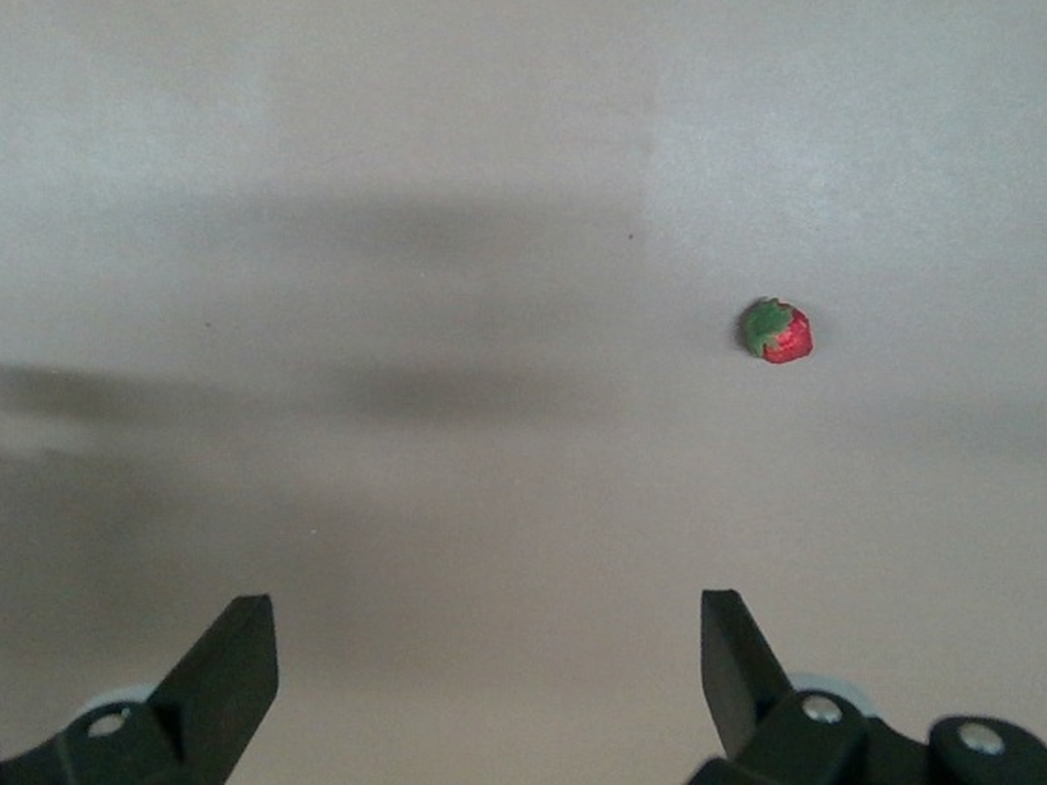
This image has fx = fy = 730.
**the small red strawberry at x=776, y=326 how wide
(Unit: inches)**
The real width of the small red strawberry at x=776, y=326 is roughly 1.3 in.

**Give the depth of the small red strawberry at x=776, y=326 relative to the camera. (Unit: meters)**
From the lens, the small red strawberry at x=776, y=326 is about 0.362 m away.

